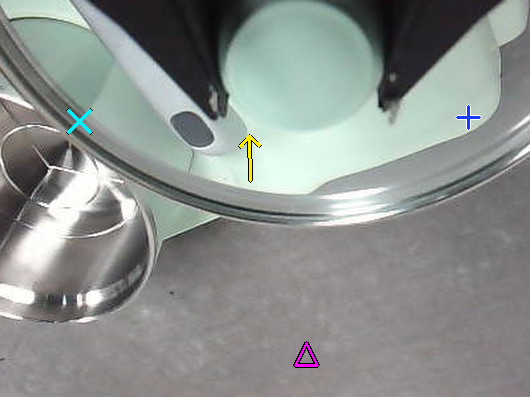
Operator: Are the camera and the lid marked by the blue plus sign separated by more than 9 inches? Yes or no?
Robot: no
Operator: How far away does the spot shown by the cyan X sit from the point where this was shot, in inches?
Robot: It's roughly 7 inches from the lens.
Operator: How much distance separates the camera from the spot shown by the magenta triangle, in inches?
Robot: Estimated at 23 inches.
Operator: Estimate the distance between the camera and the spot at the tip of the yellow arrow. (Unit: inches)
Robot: Estimated at 8 inches.
